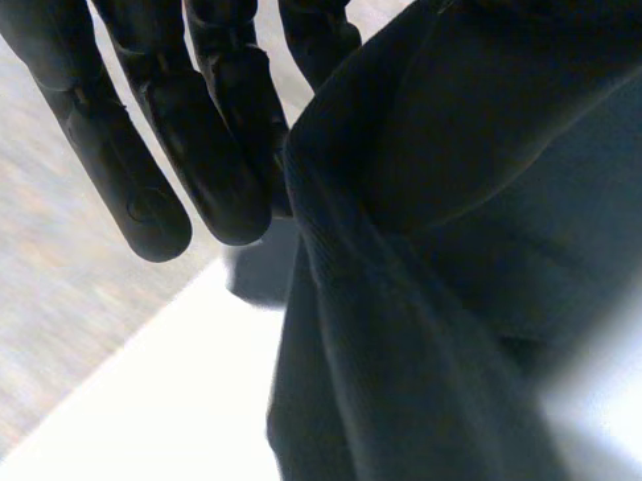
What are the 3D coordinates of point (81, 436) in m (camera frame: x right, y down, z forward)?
(-0.226, 0.185, 0.472)

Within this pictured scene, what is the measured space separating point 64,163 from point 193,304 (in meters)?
0.211

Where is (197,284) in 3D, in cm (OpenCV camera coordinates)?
(-14.5, 5.2, 60.3)

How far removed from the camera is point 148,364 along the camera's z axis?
1.661 ft

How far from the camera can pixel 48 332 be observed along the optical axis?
572 millimetres

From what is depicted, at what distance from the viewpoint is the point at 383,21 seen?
2.220ft

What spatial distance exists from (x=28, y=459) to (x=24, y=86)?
0.390m

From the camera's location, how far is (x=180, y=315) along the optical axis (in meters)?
0.559

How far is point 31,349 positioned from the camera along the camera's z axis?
0.568 metres

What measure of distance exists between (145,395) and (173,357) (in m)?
0.044

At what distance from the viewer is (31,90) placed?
1.754ft

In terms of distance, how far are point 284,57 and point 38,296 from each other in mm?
401

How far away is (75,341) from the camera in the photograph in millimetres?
585

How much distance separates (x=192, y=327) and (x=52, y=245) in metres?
0.196

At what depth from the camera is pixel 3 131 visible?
529 mm

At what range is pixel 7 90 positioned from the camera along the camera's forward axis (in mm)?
526

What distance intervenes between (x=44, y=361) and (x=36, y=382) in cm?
2.6

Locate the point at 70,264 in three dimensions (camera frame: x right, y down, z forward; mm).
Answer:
(-284, 28, 572)
